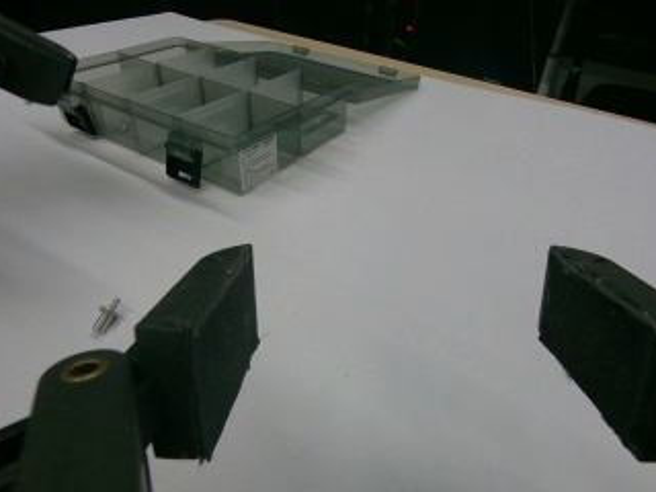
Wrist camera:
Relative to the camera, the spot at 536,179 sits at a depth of 31.5 centimetres.
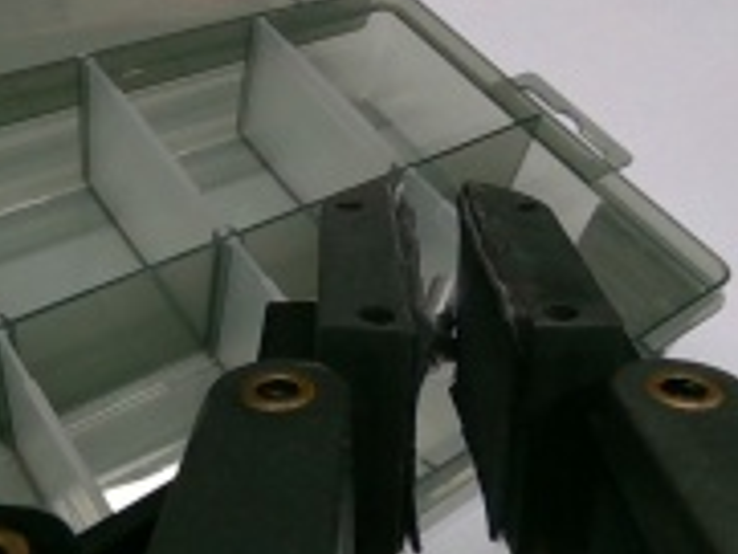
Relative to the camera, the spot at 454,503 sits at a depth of 19.1 centimetres.
